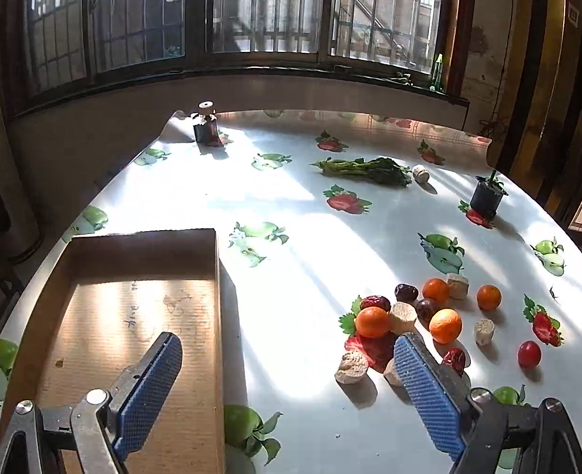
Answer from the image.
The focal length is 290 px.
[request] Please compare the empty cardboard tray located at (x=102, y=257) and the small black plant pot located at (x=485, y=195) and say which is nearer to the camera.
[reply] The empty cardboard tray.
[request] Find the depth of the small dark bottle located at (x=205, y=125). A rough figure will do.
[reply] 62 cm.
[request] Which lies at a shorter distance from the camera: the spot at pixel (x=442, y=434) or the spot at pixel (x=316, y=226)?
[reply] The spot at pixel (x=442, y=434).
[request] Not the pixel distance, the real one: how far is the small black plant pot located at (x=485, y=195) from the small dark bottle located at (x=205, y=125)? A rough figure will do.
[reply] 62 cm.
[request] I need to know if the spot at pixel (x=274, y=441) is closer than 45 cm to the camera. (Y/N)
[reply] Y.
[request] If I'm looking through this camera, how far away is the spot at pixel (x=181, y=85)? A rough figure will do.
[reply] 117 cm.
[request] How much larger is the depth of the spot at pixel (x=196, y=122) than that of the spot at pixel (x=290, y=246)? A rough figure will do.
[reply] 25 cm.
